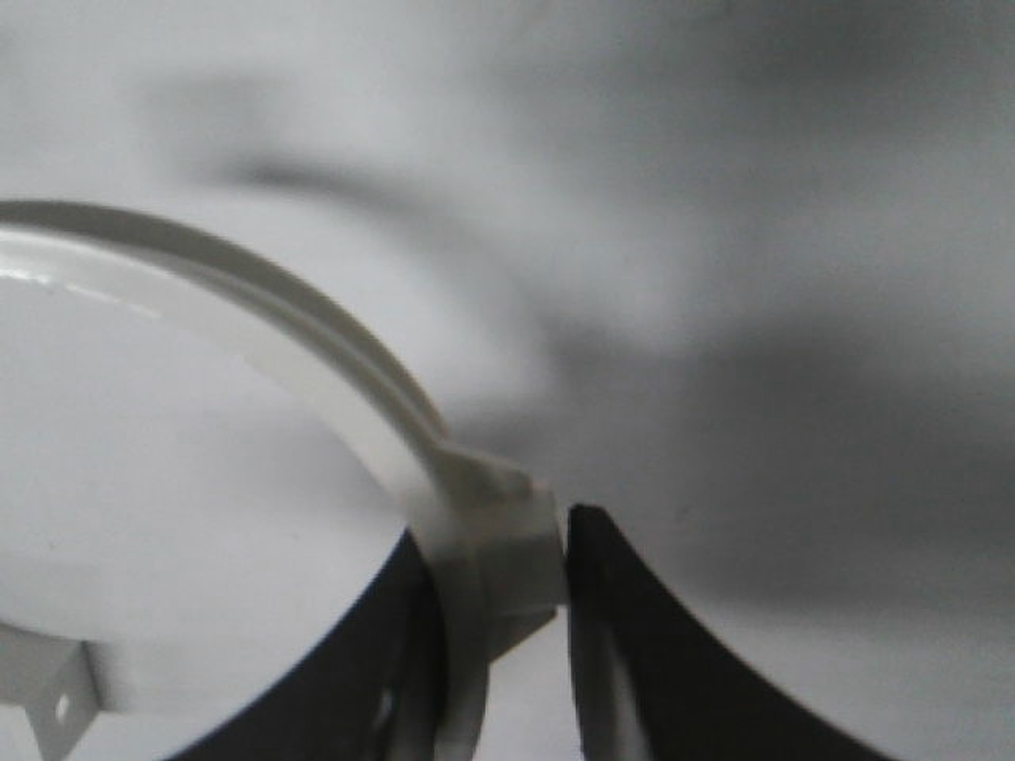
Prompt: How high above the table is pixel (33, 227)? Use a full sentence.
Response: Measured up from the table, pixel (33, 227) is at 5.9 cm.

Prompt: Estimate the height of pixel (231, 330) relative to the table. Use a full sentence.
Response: Pixel (231, 330) is 6.0 cm above the table.

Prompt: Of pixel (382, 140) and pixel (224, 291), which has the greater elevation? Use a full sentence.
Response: The one that's higher is pixel (224, 291).

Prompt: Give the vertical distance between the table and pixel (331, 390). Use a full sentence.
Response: Relative to the table, the height of pixel (331, 390) is 6.0 cm.

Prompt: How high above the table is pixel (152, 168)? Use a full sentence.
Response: Measured up from the table, pixel (152, 168) is at 0.0 cm.

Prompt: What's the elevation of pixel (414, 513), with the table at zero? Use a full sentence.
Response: Pixel (414, 513) is 6.1 cm above the table.

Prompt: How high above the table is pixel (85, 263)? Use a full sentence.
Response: Pixel (85, 263) is 6.1 cm above the table.

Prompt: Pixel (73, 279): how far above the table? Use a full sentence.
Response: Measured up from the table, pixel (73, 279) is at 6.1 cm.

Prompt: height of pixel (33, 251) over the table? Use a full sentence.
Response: Measured up from the table, pixel (33, 251) is at 6.1 cm.

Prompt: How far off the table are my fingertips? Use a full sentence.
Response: The fingertips are 4.4 cm off the table.

